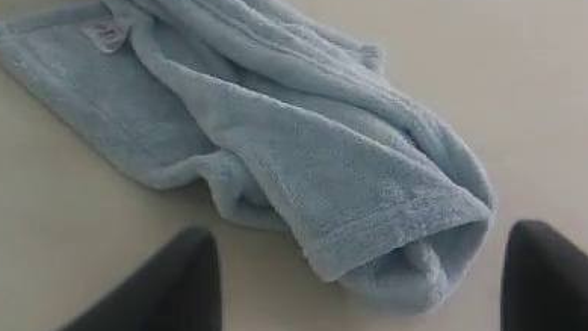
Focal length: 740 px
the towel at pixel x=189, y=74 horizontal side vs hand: Left
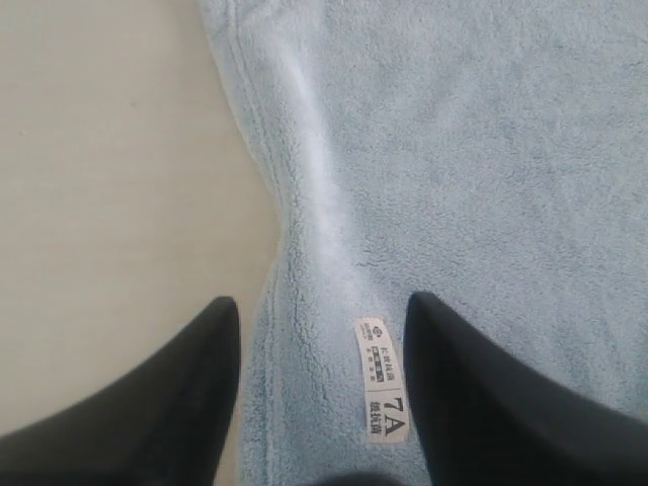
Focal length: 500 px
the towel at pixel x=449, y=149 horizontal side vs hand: Right
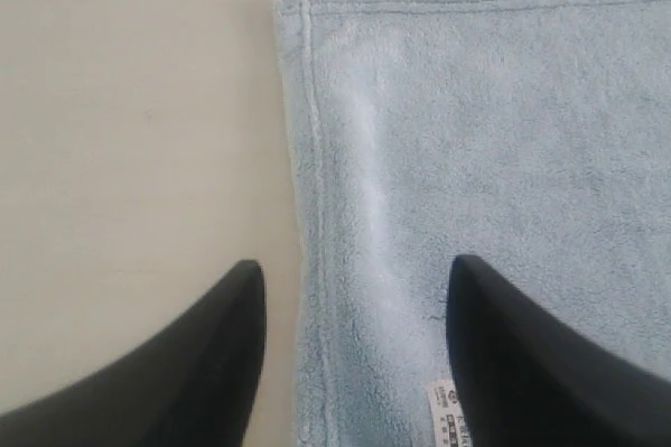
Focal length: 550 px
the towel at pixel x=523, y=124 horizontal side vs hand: Right
